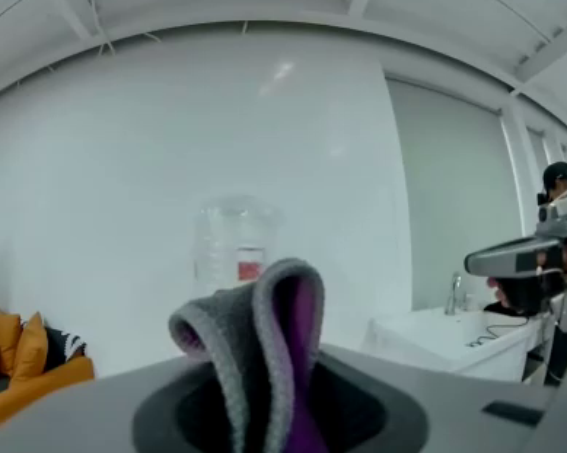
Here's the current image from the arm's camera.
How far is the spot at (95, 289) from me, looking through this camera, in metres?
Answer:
0.952 m.
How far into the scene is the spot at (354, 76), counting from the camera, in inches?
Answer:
49.8 in.
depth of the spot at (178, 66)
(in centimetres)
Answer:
118.7 cm.
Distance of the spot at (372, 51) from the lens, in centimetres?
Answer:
133.1 cm.
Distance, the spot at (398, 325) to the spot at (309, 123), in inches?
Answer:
45.9 in.
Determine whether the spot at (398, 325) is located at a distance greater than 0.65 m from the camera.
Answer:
Yes.
